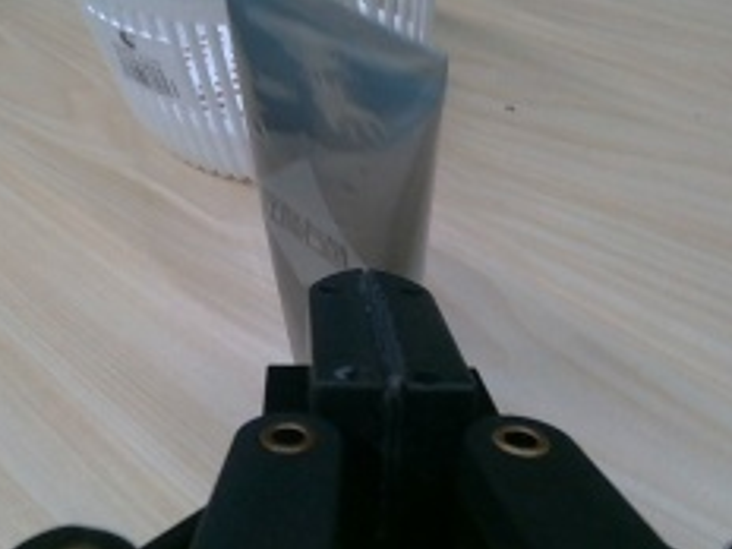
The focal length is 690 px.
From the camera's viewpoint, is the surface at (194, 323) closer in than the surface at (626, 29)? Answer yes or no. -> Yes.
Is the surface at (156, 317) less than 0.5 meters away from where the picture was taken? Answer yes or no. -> Yes.
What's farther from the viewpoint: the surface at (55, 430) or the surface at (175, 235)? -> The surface at (175, 235).
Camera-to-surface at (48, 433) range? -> 0.228 meters.
